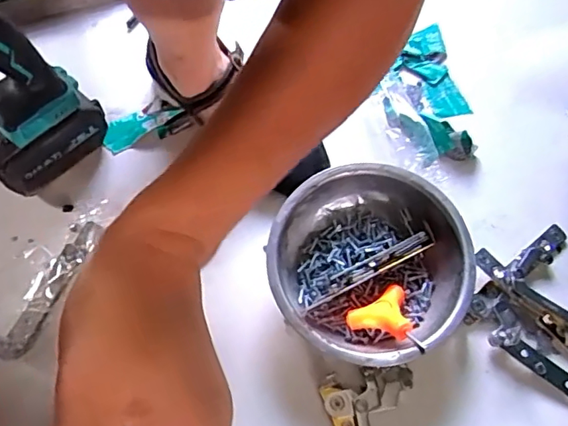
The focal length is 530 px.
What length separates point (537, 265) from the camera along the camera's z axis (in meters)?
0.519

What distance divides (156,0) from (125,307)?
287 millimetres

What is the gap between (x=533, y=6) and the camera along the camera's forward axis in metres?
0.773

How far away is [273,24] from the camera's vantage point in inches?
11.02

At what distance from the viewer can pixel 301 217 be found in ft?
1.724

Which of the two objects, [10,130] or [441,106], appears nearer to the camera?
[10,130]

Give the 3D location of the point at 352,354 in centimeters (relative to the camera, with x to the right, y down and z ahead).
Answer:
(5.7, 11.7, 43.7)

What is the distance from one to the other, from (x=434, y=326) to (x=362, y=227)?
11.7cm

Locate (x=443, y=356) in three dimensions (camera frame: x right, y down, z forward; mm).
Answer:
(148, 133, 489)

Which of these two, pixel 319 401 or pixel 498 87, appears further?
pixel 498 87

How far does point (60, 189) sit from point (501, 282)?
461 mm

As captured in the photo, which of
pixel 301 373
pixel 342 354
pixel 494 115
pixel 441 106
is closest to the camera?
pixel 342 354

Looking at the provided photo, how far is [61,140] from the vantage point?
535 mm

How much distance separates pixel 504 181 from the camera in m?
0.772

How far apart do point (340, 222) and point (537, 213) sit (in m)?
0.321

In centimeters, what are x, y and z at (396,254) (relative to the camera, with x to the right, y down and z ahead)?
(10.6, 3.9, 49.7)

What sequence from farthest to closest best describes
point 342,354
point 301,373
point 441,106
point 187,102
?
point 441,106
point 187,102
point 301,373
point 342,354

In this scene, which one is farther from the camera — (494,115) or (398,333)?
(494,115)

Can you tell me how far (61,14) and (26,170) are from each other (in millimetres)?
226

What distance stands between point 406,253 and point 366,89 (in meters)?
0.252

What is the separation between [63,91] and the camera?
0.513m

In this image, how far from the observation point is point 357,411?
0.465 m

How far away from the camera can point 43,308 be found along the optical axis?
1.646ft
